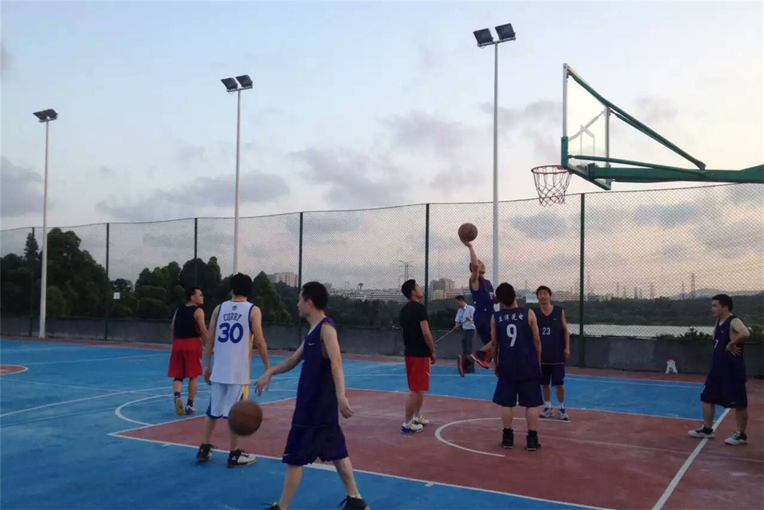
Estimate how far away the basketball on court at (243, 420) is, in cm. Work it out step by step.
Opposite edges: (245, 399), (245, 436)
Real size: about 29.0 cm
Size in the image = 436 - 399 = 37 px
Focal length: about 670 px
Distance = focal length * real size / size in the image = 670 * 29.0 / 37 = 525.1 cm
